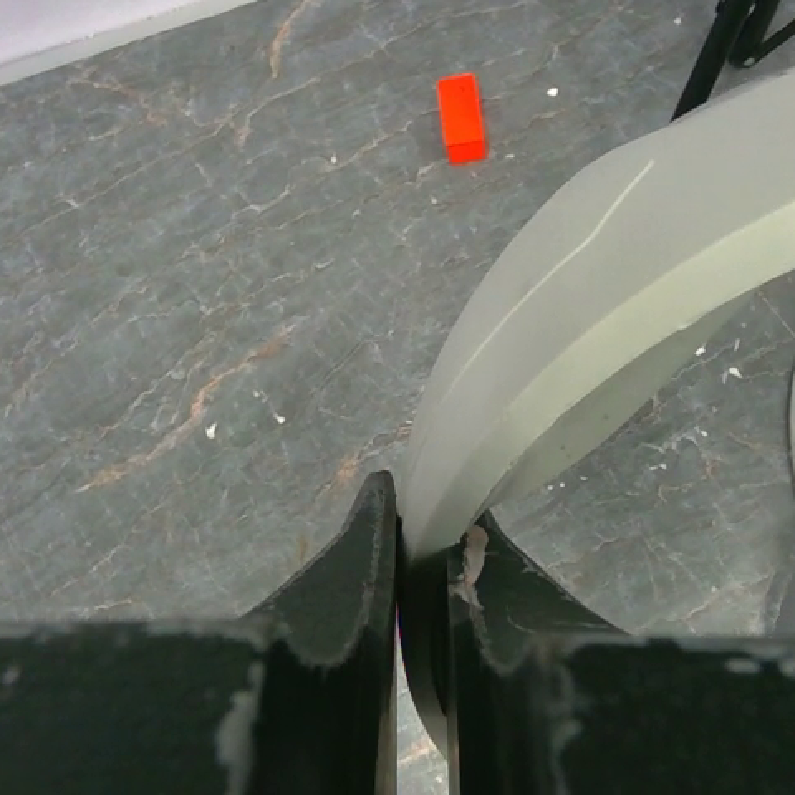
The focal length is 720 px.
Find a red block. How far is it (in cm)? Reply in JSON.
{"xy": [459, 91], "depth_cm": 47.0}
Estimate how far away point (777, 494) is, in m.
0.414
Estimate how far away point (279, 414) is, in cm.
46.9
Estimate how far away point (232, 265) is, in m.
0.496
